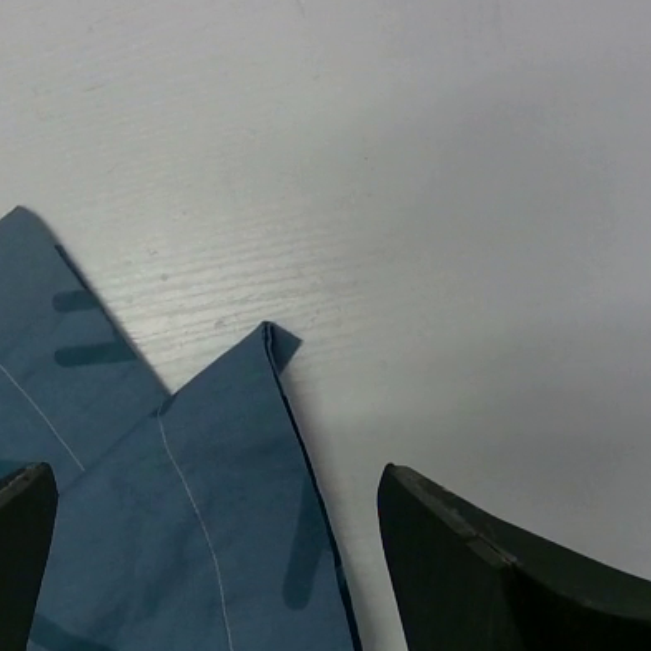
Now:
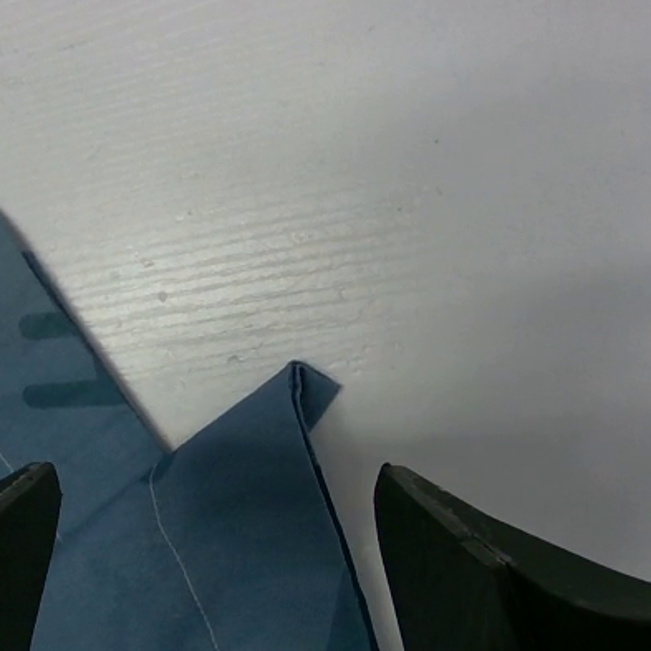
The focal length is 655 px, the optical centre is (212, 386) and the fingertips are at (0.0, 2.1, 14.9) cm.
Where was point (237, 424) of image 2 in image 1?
[222, 371]
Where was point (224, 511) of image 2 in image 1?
[214, 437]
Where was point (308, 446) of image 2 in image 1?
[279, 385]
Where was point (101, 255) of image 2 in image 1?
[117, 247]
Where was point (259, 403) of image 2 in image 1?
[239, 355]
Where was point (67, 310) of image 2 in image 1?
[89, 289]
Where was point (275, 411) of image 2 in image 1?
[252, 361]
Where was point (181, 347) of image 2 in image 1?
[179, 315]
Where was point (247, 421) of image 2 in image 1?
[230, 369]
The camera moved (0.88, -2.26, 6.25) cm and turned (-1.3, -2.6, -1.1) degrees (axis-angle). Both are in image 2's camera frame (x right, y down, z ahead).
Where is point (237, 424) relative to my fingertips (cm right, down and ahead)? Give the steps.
Match in image 1: (222, 371)
Lens distortion: small
With the camera's turn undone = (222, 371) rotated by (1.3, 2.6, 1.1) degrees = (252, 357)
Disparity in y = 357 - 424 = -67 px
Pixels from centre = 357 - 386 = -29 px
Depth = (focal length * move down - pixels from centre * move ahead) / disparity = (655 * (-2.26) - (-29) * 6.25) / (-67) = (-1480.3 - (-181.25)) / (-67) = -1299.05 / (-67) = 19.4 cm
Right of the camera = (x - centre x) * depth / focal length = (237 - 212) * 19.4 / 655 = 0.7 cm
Down from the camera = (y - centre y) * depth / focal length = (424 - 386) * 19.4 / 655 = 1.1 cm
From the fingertips = (right, down, depth) - fingertips = (0.7, 1.1, 19.4) - (0.0, 2.1, 14.9) = (0.7, -1.0, 4.5) cm
If I closed now, would that point be between the fingertips? no
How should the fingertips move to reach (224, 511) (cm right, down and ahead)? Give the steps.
Match in image 1: (214, 437)
Lens distortion: small
With the camera's turn undone = (214, 437) rotated by (1.3, 2.6, 1.1) degrees = (243, 422)
Disparity in y = 422 - 511 = -89 px
Pixels from centre = 422 - 386 = 36 px
Depth = (focal length * move down - pixels from centre * move ahead) / disparity = (655 * (-2.26) - 36 * 6.25) / (-89) = (-1480.3 - 225) / (-89) = -1705.3 / (-89) = 19.2 cm
Right of the camera = (x - centre x) * depth / focal length = (224 - 212) * 19.2 / 655 = 0.4 cm
Down from the camera = (y - centre y) * depth / focal length = (511 - 386) * 19.2 / 655 = 3.7 cm
From the fingertips = (right, down, depth) - fingertips = (0.4, 3.7, 19.2) - (0.0, 2.1, 14.9) = (0.4, 1.6, 4.3) cm
If I closed now, would that point be between the fingertips? no
